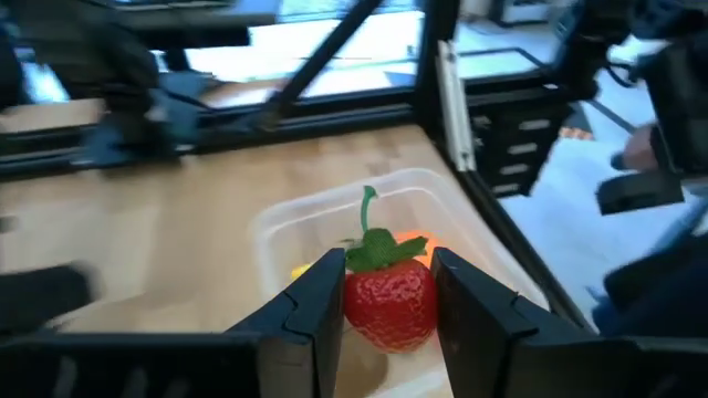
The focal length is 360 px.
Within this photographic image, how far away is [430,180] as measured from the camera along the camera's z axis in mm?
401

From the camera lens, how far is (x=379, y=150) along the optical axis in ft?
1.46

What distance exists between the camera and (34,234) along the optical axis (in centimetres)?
34.8

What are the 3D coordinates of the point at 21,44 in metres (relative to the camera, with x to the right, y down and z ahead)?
(-0.237, -0.111, 0.250)

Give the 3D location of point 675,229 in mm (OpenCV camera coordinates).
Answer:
(689, 58, 767)

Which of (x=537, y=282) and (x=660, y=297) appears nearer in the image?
(x=537, y=282)

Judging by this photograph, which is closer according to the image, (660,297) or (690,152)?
(690,152)

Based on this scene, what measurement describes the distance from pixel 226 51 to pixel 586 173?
1545mm

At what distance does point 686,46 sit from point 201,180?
507mm

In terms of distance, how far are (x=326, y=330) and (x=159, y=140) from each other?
41.2 centimetres

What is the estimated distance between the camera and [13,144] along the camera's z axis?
0.43 m

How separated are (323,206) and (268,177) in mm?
129

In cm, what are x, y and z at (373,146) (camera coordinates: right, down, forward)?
(2.0, -7.0, 45.0)

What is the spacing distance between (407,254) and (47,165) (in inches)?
18.90

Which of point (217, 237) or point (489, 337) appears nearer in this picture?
point (489, 337)

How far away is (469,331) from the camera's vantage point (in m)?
0.07

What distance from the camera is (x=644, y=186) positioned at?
357 mm

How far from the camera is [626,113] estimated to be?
74.93 inches

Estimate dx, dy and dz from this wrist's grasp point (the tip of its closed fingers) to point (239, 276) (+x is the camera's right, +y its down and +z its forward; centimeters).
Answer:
(-11.5, 4.7, 20.8)

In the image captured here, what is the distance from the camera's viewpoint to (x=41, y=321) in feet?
0.63

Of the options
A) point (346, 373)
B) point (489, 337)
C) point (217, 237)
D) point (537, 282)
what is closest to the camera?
point (489, 337)

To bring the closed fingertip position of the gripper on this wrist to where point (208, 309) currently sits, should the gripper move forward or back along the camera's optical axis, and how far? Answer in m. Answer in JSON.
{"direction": "forward", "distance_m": 0.186}

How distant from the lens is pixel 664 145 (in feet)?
1.19

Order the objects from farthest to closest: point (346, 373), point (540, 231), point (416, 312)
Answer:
point (540, 231) → point (346, 373) → point (416, 312)

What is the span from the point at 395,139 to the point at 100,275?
34.5 cm

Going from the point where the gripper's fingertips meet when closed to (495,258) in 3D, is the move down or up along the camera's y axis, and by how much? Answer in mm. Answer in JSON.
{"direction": "down", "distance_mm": 32}

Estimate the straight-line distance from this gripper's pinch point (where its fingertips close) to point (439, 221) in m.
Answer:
0.27
